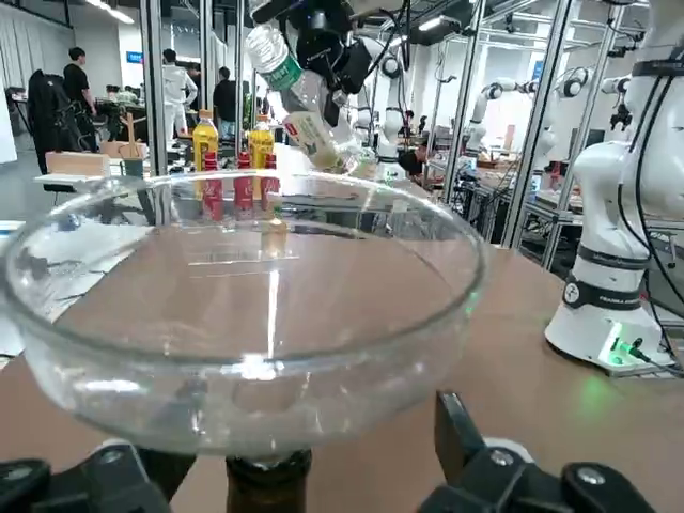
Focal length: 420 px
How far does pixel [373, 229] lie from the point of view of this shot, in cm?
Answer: 21.3 centimeters.
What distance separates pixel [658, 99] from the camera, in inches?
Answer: 23.0 inches.
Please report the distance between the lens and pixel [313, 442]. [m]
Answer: 0.100 meters.
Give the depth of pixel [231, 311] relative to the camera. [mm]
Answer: 196 millimeters.
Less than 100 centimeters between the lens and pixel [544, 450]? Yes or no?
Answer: Yes.
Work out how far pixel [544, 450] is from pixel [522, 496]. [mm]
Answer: 560 millimeters.
